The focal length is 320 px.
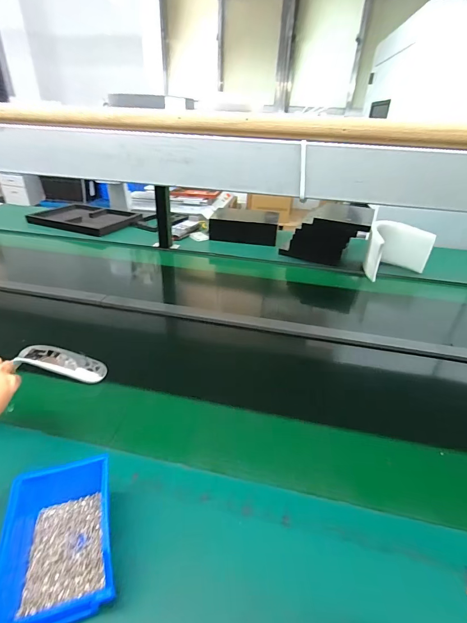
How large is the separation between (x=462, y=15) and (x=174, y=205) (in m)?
1.373

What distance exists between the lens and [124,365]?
111.4cm

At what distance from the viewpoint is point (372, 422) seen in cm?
83.9

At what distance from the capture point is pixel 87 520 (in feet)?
1.335

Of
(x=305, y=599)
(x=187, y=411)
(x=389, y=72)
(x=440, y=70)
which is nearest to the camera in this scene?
(x=305, y=599)

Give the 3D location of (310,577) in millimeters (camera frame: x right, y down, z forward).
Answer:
(89, 308, 375)

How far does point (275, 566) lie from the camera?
1.257 feet

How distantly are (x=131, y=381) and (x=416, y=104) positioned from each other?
162.3 centimetres

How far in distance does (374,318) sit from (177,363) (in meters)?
0.705

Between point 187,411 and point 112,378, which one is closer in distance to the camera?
point 187,411

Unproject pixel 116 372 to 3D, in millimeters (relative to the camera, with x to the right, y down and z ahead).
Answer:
(-396, 208, 1095)

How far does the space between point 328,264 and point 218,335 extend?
0.461m

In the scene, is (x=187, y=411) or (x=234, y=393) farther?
(x=234, y=393)

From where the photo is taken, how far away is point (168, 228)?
118.4cm

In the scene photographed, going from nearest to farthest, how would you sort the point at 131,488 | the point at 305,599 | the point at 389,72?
1. the point at 305,599
2. the point at 131,488
3. the point at 389,72

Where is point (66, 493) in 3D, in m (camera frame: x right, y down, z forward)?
(-0.221, 0.241, 0.428)

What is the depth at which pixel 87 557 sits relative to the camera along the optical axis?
37.0cm

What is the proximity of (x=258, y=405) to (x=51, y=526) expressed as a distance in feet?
2.587

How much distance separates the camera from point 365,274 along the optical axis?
1.079m

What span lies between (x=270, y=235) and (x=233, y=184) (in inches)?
40.21

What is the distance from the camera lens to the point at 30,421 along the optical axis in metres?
0.517

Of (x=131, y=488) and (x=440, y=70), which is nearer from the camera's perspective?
(x=131, y=488)

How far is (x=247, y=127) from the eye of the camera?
24.7 cm
